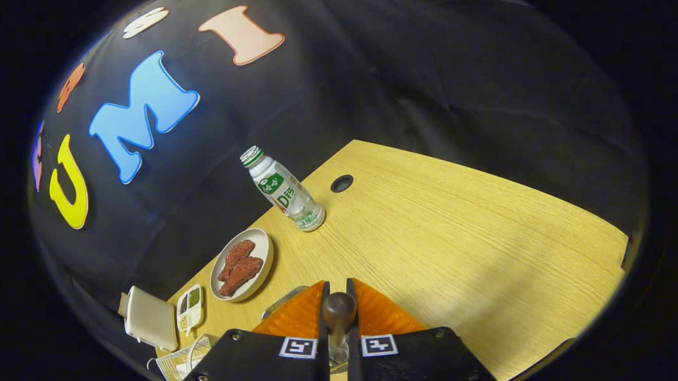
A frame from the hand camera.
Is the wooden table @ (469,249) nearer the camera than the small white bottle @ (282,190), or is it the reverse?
wooden table
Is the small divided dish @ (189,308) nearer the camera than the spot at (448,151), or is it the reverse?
small divided dish @ (189,308)
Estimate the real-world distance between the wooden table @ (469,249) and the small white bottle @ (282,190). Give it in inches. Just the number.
11.2
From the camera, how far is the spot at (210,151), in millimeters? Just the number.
470
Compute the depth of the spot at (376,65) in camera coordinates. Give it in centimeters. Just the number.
53.4
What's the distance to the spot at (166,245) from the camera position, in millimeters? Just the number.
454
